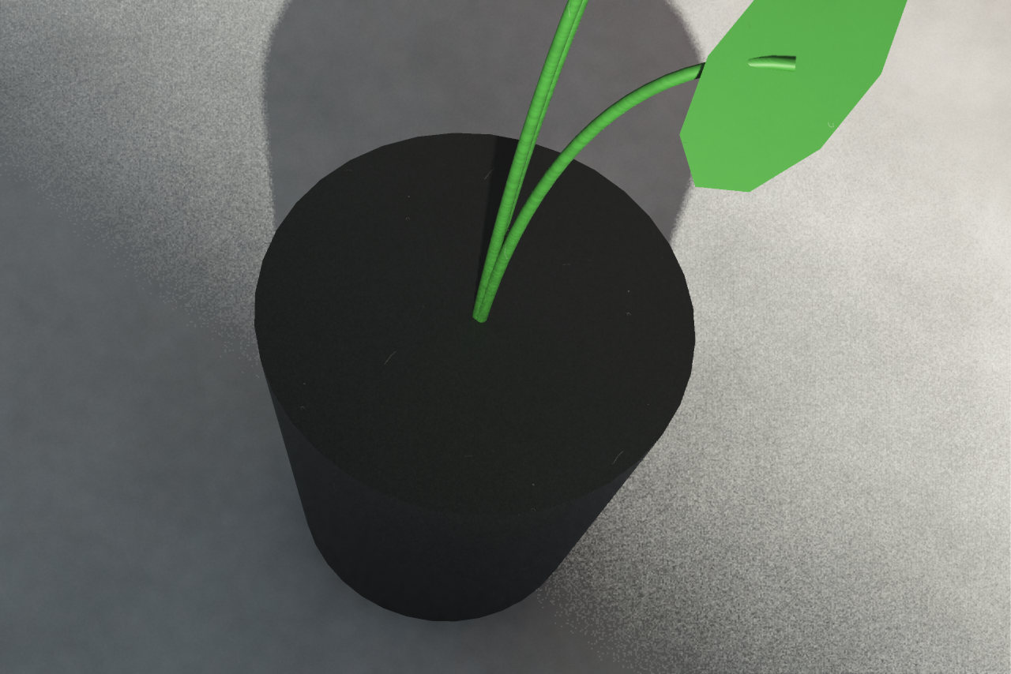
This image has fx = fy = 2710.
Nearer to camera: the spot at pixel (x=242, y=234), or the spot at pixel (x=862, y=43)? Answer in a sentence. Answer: It looks like the spot at pixel (x=862, y=43) is nearer.
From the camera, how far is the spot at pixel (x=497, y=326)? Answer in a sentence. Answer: Its depth is about 879 mm.
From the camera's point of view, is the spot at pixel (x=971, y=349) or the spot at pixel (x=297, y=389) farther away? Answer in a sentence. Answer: The spot at pixel (x=971, y=349) is deeper.
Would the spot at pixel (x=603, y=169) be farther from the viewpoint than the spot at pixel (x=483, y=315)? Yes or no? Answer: yes
